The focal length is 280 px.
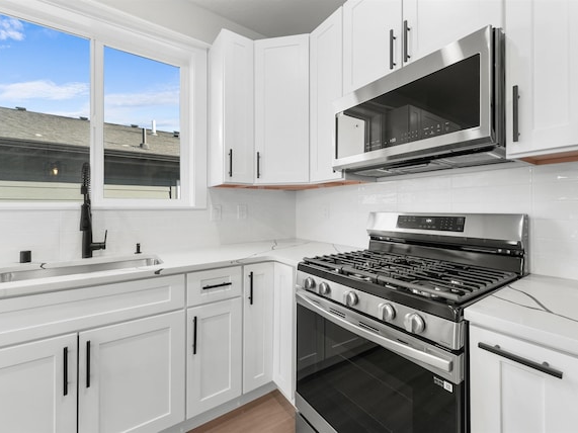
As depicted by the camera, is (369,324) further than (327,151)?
No

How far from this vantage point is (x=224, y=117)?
6.52ft

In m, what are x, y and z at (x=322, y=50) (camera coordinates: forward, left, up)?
(1.93, -0.22, 1.13)

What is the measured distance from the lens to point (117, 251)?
1868 millimetres

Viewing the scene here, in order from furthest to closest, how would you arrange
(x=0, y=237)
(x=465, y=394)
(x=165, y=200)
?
1. (x=165, y=200)
2. (x=0, y=237)
3. (x=465, y=394)

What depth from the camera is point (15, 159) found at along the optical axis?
1674 mm

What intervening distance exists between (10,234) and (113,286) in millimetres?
793

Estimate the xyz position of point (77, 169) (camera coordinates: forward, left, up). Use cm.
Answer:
(184, 138, 31)

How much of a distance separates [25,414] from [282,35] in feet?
9.86

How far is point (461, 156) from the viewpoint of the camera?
4.11 feet

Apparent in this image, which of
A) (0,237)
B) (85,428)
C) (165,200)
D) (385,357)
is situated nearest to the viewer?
(385,357)

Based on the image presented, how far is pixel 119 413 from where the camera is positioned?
1359 millimetres

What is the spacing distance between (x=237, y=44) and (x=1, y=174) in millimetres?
1671

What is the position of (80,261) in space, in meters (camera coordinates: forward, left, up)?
(1.67, 1.24, -0.27)

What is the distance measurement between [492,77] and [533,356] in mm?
939

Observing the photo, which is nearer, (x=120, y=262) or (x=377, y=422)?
(x=377, y=422)

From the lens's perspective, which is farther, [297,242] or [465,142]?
[297,242]

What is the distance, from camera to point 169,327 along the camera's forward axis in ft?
4.85

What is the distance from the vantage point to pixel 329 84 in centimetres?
187

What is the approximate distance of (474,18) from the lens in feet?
3.76

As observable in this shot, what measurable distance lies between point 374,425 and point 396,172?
1.29 metres

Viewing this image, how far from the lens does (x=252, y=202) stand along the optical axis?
2.45 metres

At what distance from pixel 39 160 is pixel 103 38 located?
0.92 meters
